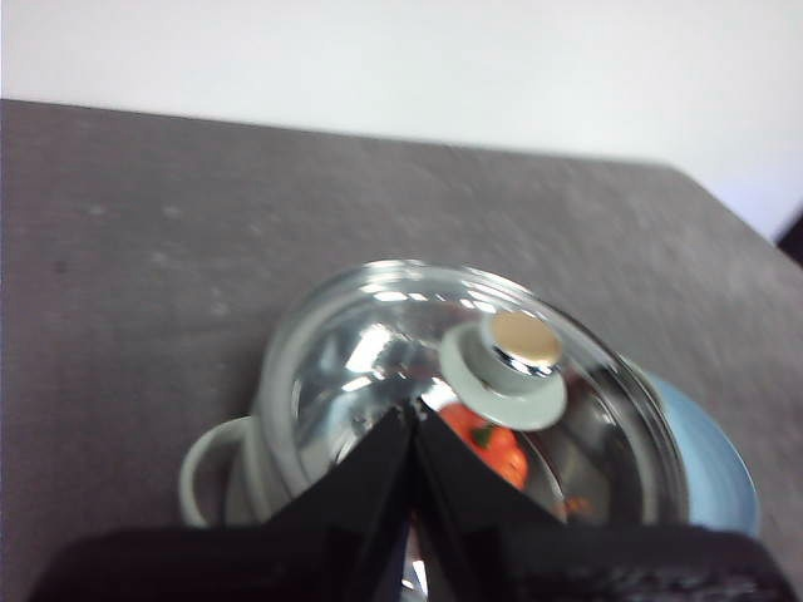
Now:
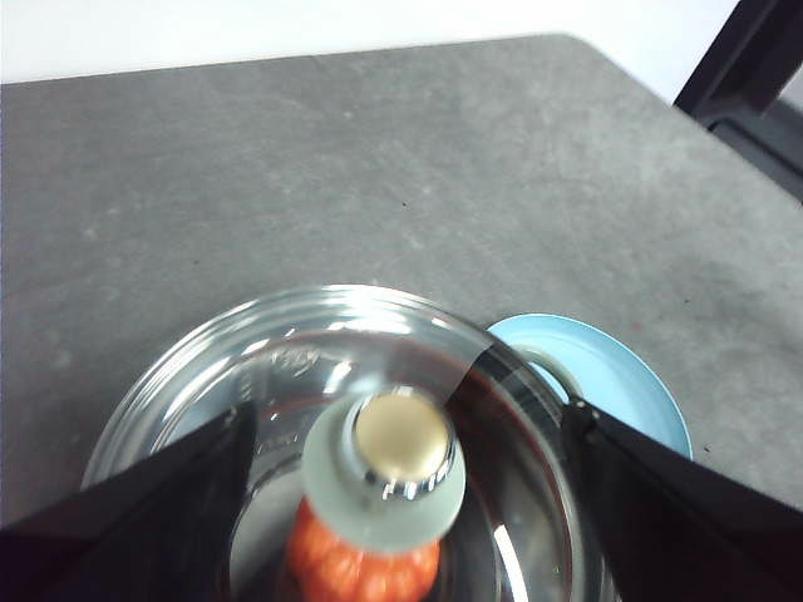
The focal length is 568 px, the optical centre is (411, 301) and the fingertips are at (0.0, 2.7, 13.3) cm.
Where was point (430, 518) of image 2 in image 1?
[535, 409]
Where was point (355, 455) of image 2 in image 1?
[491, 341]
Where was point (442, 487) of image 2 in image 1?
[547, 390]
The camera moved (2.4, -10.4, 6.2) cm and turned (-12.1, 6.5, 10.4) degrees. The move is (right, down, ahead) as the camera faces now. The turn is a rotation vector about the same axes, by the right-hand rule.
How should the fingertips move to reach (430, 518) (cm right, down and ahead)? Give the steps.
Match in image 1: (535, 409)
Lens distortion: small
Corrected for the turn = (535, 409) rotated by (12.1, -6.5, -10.4) degrees = (474, 270)
Disparity in y = 270 − 518 = -248 px
Pixels from centre = 270 − 301 = -31 px
Depth = (focal length × move down − pixels from centre × move ahead) ÷ disparity = (568 × (-10.4) − (-31) × 6.2) ÷ (-248) = (-5907.2 − (-192.2)) ÷ (-248) = -5715 ÷ (-248) = 23.0 cm
Right of the camera = (x − centre x) × depth ÷ focal length = (430 − 411) × 23.0 ÷ 568 = 0.8 cm
Down from the camera = (y − centre y) × depth ÷ focal length = (518 − 301) × 23.0 ÷ 568 = 8.8 cm
Offset = (right, down, depth) − fingertips = (0.8, 8.8, 23.0) − (0.0, 2.7, 13.3) = (0.8, 6.1, 9.7) cm
Between the fingers? no
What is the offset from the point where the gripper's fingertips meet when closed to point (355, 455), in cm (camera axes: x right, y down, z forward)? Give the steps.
Match in image 1: (491, 341)
Lens distortion: small
Corrected for the turn = (491, 341) rotated by (12.1, -6.5, -10.4) degrees = (422, 212)
Disparity in y = 212 − 455 = -243 px
Pixels from centre = 212 − 301 = -89 px
Depth = (focal length × move down − pixels from centre × move ahead) ÷ disparity = (568 × (-10.4) − (-89) × 6.2) ÷ (-243) = (-5907.2 − (-551.8)) ÷ (-243) = -5355.4 ÷ (-243) = 22.0 cm
Right of the camera = (x − centre x) × depth ÷ focal length = (355 − 411) × 22.0 ÷ 568 = -2.2 cm
Down from the camera = (y − centre y) × depth ÷ focal length = (455 − 301) × 22.0 ÷ 568 = 6.0 cm
Offset = (right, down, depth) − fingertips = (-2.2, 6.0, 22.0) − (0.0, 2.7, 13.3) = (-2.2, 3.3, 8.7) cm
Between the fingers? no
